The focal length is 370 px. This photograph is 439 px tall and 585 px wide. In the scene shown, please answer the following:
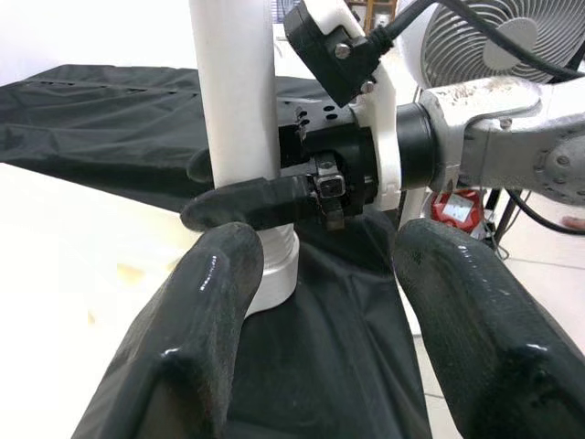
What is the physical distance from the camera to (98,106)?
47.8 cm

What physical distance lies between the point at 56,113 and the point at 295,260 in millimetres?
392

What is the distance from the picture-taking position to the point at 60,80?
560 millimetres

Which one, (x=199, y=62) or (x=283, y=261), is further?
(x=283, y=261)

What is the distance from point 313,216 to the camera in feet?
0.62

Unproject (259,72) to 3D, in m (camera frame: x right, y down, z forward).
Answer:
(-0.018, -0.068, 0.173)

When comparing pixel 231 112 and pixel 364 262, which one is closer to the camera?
pixel 231 112

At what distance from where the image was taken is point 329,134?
7.22 inches

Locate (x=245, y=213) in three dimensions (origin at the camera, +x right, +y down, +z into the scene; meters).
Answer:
(-0.026, -0.003, 0.186)

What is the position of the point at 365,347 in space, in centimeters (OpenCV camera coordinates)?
(3.6, 6.9, 20.1)

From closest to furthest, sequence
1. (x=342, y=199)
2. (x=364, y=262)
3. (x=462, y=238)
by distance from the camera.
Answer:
(x=462, y=238), (x=342, y=199), (x=364, y=262)

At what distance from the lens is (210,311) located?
6.2cm

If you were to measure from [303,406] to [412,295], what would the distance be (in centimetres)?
11.0

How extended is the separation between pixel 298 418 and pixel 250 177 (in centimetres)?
11.9

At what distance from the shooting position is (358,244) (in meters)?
0.26

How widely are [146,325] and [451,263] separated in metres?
0.06

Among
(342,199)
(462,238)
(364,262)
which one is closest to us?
(462,238)

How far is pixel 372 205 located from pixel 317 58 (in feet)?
0.27

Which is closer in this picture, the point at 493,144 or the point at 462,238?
the point at 462,238

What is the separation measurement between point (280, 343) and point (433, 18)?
1.536 feet

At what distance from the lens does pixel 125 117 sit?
0.44 metres

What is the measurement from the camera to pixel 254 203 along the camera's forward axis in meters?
0.18

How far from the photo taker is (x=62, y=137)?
35.7 centimetres
